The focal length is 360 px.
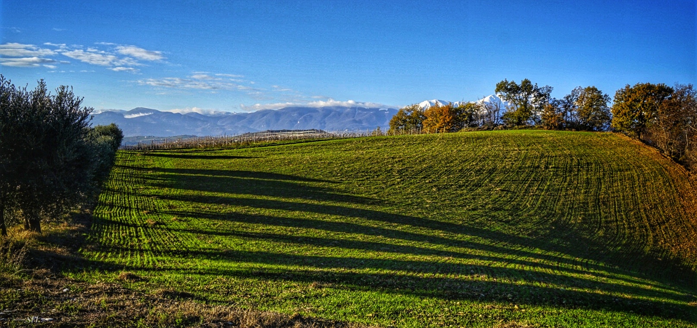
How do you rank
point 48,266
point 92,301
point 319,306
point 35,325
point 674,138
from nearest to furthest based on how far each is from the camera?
1. point 35,325
2. point 92,301
3. point 319,306
4. point 48,266
5. point 674,138

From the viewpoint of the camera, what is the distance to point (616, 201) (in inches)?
1483

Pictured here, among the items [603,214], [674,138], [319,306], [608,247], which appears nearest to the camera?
[319,306]

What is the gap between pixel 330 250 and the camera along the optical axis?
2109 centimetres

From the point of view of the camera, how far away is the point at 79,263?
16.4 metres

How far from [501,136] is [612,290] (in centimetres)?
5564

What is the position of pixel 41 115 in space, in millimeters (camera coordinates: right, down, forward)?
(-15894, -2498, 18422)

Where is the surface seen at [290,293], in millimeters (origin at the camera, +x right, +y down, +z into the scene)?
(-2286, 5060, 13930)

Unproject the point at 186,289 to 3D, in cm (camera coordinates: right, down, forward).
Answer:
(-615, 477, 1350)

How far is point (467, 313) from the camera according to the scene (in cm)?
1302

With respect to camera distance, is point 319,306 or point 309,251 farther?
point 309,251

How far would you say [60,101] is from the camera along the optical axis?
1969 centimetres

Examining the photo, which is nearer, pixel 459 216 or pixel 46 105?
pixel 46 105

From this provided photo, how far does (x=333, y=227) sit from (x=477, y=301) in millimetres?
13569

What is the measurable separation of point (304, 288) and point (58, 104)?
17.2m

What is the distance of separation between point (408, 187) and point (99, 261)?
1163 inches

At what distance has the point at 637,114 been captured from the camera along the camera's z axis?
2594 inches

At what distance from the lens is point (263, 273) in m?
16.6

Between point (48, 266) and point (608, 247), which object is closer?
point (48, 266)

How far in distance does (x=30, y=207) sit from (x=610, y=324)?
88.2 ft

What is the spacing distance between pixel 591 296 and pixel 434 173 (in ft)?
97.4

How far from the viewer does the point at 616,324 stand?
43.8ft

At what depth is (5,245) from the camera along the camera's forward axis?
16.2 metres
